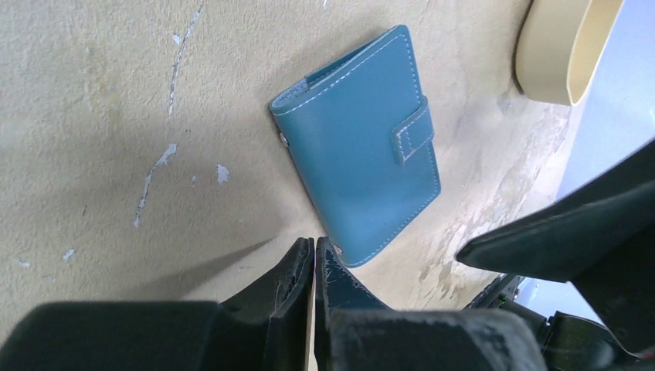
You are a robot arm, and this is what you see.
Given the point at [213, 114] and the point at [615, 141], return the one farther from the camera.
the point at [615, 141]
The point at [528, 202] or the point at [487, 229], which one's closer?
the point at [487, 229]
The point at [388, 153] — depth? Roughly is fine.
16 cm
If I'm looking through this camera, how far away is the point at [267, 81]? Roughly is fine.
13 cm
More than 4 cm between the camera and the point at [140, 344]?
no
